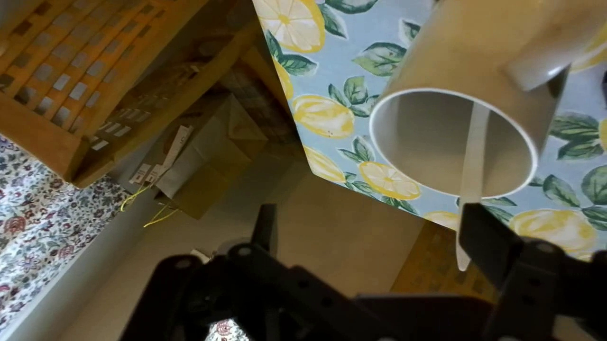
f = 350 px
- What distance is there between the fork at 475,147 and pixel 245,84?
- That's roughly 976 mm.
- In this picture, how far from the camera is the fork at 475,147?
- I'd say 191 mm.
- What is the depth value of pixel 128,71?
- I'd say 697 mm.
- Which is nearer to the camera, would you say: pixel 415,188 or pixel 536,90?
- Pixel 536,90 sits closer.
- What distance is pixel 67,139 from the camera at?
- About 685 mm from the camera.
